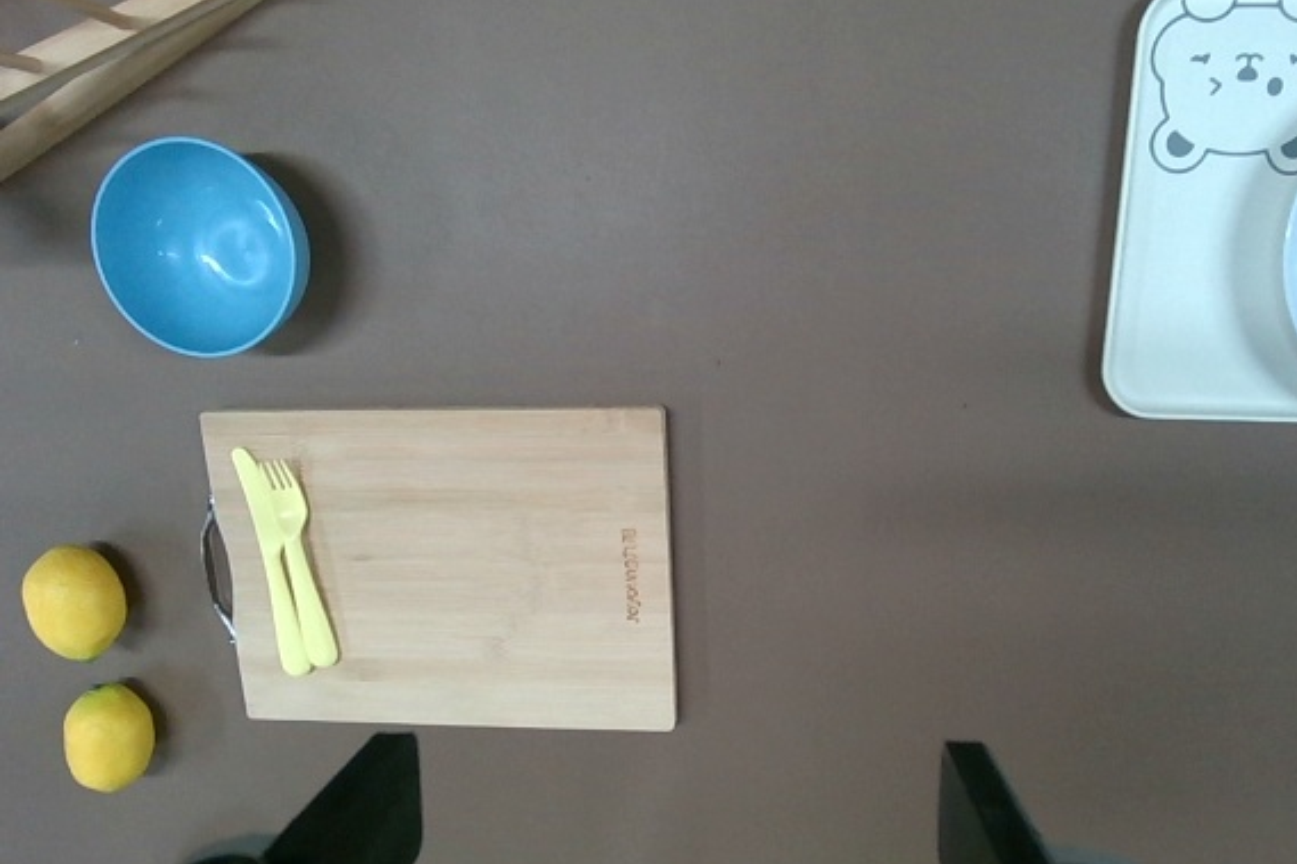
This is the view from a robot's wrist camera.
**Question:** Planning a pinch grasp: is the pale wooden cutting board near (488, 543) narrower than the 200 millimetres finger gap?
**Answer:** no

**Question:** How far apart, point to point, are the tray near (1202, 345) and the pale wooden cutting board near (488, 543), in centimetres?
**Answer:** In the real scene, the tray near (1202, 345) and the pale wooden cutting board near (488, 543) are separated by 49.7 centimetres, point to point.

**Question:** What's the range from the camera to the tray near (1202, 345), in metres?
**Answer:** Relative to the camera, the tray near (1202, 345) sits at a depth of 0.568 metres.

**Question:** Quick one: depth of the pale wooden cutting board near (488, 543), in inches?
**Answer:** Looking through the camera, the pale wooden cutting board near (488, 543) is about 24.5 inches away.

